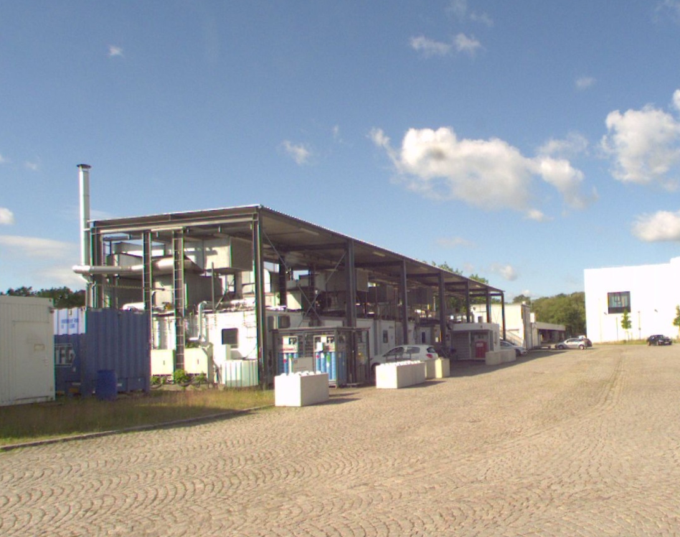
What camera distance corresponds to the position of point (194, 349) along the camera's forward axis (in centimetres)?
2460

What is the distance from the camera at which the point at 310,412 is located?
14.5 meters

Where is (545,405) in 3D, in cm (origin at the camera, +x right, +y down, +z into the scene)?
(510, 333, 1412)

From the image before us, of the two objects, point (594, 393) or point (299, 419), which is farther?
point (594, 393)

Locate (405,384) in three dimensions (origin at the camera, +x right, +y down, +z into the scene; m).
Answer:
(2.47, 4.18, 21.53)

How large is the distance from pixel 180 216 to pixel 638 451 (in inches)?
860

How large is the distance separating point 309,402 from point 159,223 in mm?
12663

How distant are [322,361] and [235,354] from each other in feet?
12.1

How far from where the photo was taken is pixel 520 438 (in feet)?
30.7

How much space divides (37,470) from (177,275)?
1691cm

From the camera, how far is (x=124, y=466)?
8.96 m

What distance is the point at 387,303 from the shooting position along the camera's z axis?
4039 centimetres

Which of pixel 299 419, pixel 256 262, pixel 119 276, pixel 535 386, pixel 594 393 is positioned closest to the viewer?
pixel 299 419

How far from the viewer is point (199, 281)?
88.7 feet

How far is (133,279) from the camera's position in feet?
92.5

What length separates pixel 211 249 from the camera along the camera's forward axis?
25.7 metres

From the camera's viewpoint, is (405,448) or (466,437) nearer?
(405,448)

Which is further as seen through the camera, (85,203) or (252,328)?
(85,203)

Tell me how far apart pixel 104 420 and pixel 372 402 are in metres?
6.66

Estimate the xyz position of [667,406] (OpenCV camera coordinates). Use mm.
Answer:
(7001, 2875, 11825)

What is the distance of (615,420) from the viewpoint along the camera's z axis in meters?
10.3

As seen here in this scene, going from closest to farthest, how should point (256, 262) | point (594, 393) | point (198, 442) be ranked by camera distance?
point (198, 442)
point (594, 393)
point (256, 262)

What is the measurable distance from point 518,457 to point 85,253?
24.1 meters
